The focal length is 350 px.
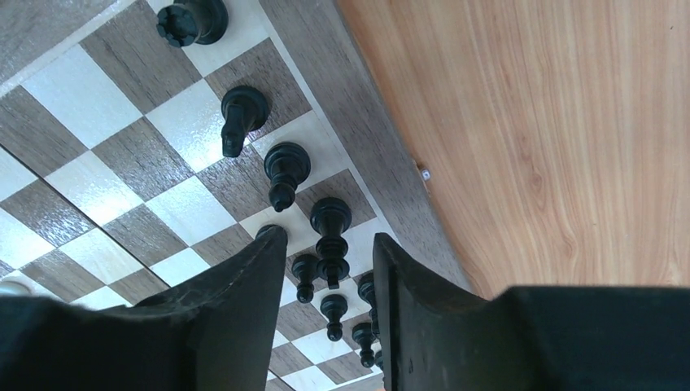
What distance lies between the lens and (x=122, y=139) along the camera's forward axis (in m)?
0.142

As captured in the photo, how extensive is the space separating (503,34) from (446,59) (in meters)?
0.025

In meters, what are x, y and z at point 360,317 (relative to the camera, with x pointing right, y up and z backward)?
(0.012, -0.075, -0.210)

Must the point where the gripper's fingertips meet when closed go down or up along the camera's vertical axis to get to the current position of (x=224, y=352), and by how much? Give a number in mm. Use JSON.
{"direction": "down", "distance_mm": 18}

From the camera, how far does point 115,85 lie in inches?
5.12

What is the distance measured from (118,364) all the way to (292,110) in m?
0.108

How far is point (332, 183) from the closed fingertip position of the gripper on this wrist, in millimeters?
24

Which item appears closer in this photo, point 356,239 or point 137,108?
point 137,108

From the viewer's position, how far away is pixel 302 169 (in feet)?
0.478

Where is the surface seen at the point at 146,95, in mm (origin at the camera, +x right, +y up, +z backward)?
(-75, 37, -133)

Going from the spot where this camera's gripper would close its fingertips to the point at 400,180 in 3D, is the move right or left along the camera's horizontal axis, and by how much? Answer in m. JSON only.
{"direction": "right", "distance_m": 0.033}

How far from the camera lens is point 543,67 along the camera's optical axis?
0.158 meters

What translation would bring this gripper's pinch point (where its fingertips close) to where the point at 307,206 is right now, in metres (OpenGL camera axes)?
(-0.010, 0.012, -0.015)

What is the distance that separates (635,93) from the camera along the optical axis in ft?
0.547

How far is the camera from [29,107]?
0.437ft

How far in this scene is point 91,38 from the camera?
12.1cm

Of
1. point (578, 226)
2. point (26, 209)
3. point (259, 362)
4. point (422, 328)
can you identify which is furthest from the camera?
point (578, 226)

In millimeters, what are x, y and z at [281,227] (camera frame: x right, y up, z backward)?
(-29, -17, -170)

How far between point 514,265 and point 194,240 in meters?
0.195

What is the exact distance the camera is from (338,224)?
157mm

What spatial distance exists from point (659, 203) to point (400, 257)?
19.7 cm

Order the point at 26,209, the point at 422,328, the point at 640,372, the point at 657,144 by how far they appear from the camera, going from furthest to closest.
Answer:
the point at 657,144 → the point at 26,209 → the point at 422,328 → the point at 640,372

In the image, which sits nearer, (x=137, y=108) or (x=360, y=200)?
(x=137, y=108)

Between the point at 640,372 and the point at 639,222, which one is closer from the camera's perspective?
the point at 640,372

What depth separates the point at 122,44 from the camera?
0.123 meters

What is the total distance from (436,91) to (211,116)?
0.330 feet
